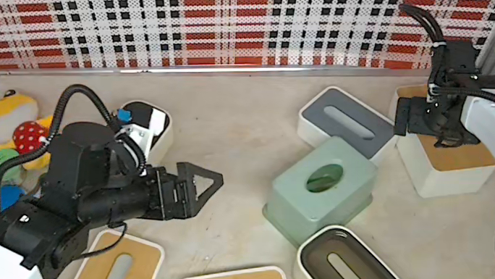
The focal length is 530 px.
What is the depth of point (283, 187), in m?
0.928
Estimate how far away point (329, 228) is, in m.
0.904
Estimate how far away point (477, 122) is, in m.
0.692
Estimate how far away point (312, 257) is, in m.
0.875
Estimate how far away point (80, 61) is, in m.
1.280
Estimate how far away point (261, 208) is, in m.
1.005
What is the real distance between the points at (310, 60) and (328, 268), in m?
0.571
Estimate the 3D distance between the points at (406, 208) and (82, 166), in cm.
68.6
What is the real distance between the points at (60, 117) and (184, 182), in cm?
16.2
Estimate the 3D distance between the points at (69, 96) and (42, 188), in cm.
10.5
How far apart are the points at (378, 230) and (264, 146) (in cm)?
27.8
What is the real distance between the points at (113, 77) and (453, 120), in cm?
80.7
